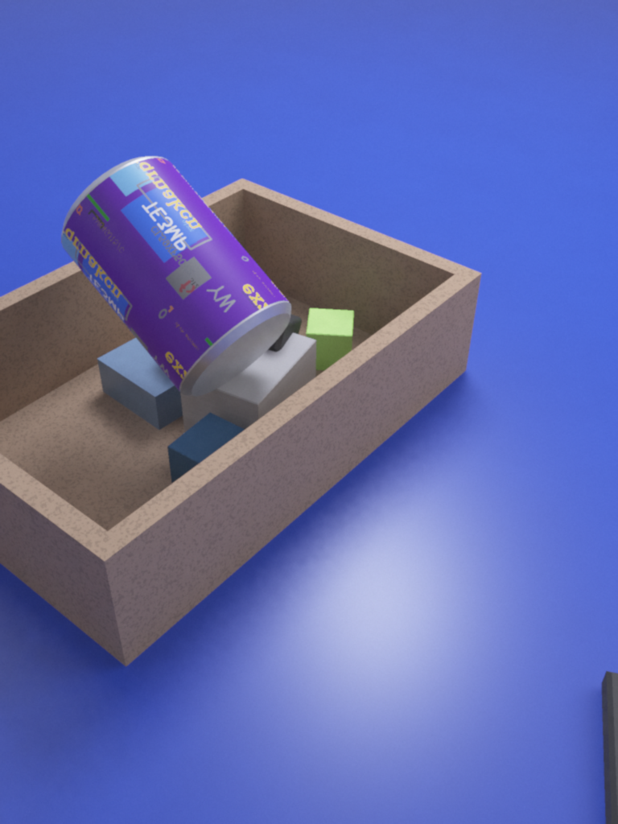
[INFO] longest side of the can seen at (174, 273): 4.9 inches.
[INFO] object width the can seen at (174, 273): 2.8 inches.
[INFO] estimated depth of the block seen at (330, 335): 22.4 inches.
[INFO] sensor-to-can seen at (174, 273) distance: 17.2 inches.
